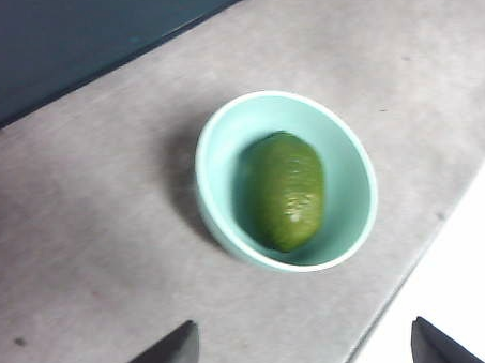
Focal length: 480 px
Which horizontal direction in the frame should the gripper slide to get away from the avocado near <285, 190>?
right
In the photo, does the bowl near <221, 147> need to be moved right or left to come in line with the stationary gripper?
right
